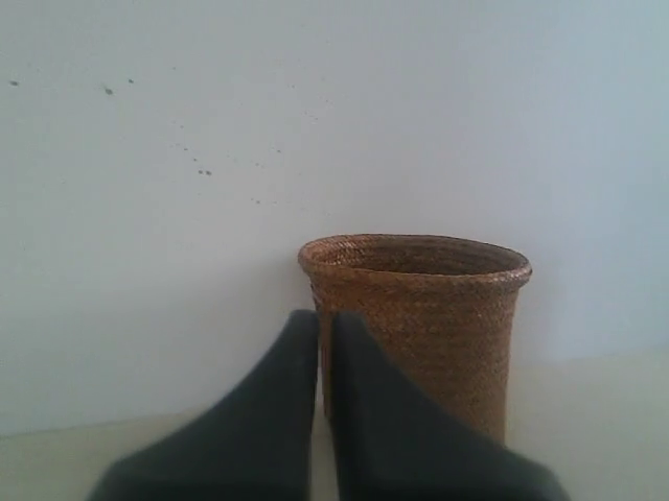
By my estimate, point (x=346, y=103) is 24.8 in from the camera.
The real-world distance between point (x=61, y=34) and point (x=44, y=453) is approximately 17.8 in.
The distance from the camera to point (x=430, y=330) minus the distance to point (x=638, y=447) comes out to -5.5 in.
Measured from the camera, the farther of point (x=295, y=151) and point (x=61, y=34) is point (x=295, y=151).
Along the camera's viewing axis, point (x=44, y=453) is 22.8 in out.
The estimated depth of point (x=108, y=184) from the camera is 22.3 in.
